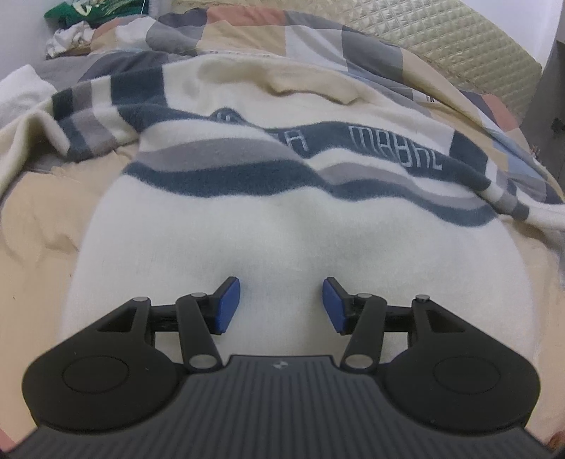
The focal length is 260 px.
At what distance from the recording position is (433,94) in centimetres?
56.9

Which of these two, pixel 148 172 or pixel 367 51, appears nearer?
pixel 148 172

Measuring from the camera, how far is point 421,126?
441 mm

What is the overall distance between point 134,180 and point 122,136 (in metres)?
0.110

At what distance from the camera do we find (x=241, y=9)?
2.011 ft

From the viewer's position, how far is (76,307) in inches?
4.50

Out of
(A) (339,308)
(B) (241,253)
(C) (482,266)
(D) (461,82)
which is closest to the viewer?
(A) (339,308)

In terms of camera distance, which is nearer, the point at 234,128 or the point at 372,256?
the point at 372,256

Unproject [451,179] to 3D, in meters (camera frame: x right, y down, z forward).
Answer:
(0.244, -0.059, 0.328)

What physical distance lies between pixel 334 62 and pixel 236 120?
0.487 m

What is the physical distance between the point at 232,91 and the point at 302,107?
119mm

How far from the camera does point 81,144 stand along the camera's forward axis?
0.796 ft

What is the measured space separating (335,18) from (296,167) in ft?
3.260

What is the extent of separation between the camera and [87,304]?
0.389ft

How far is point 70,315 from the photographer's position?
4.33 inches

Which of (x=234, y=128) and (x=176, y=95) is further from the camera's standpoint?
(x=176, y=95)

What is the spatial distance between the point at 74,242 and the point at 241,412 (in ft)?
0.639

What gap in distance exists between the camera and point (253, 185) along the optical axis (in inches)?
8.25

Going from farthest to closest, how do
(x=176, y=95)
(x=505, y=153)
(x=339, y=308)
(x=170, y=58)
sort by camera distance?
(x=505, y=153) → (x=170, y=58) → (x=176, y=95) → (x=339, y=308)

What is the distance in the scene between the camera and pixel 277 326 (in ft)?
0.457

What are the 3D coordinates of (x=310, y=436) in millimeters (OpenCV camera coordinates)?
(5, 41, 37)

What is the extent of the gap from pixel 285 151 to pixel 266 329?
0.151 meters

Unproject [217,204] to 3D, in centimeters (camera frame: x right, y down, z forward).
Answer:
(-5.0, -1.1, 19.7)
